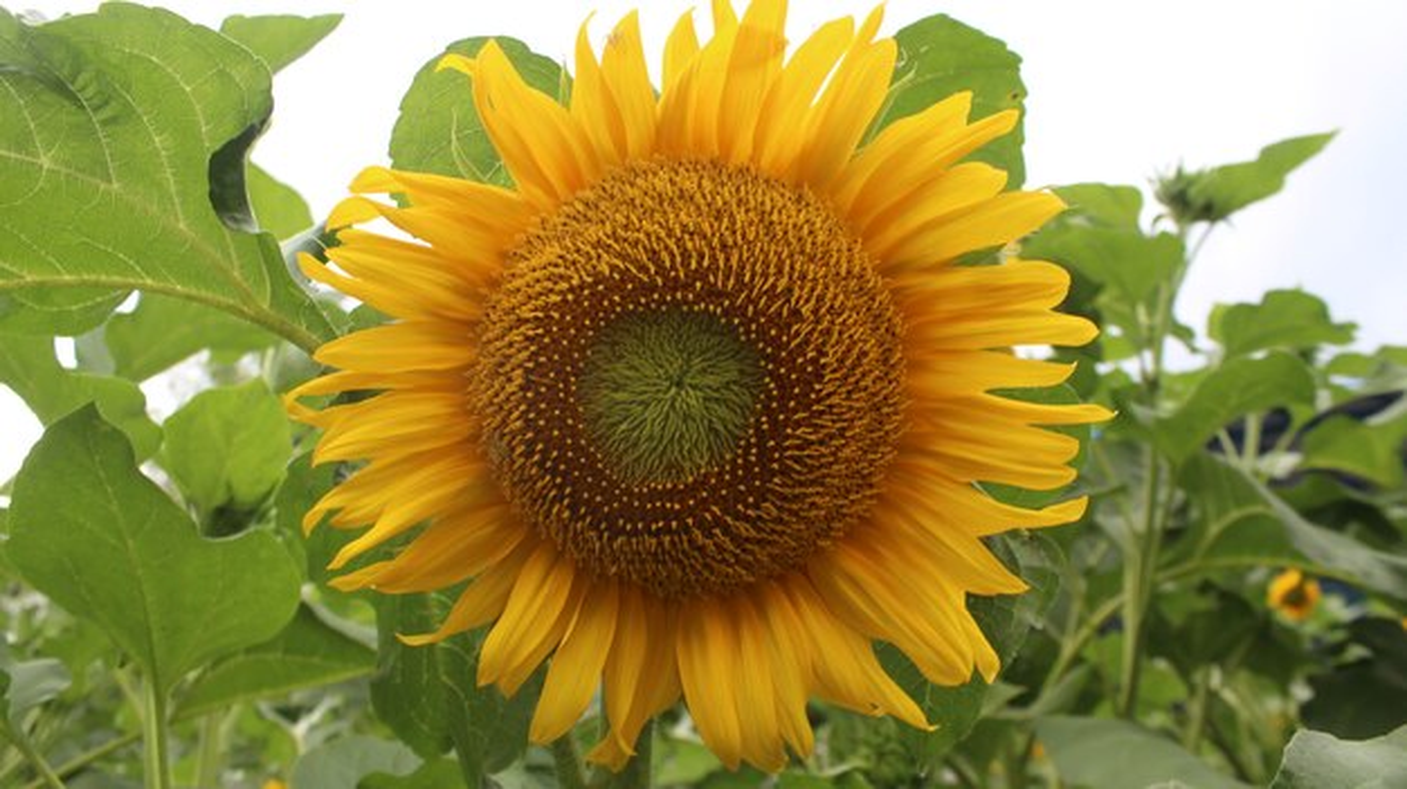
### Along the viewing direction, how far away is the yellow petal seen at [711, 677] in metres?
Roughly 0.585m.

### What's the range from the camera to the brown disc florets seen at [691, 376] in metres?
Roughly 0.600m.

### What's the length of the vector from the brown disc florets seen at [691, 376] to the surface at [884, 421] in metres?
Roughly 0.059m.

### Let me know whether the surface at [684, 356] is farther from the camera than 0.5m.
Yep.

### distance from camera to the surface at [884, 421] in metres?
Roughly 0.592m.

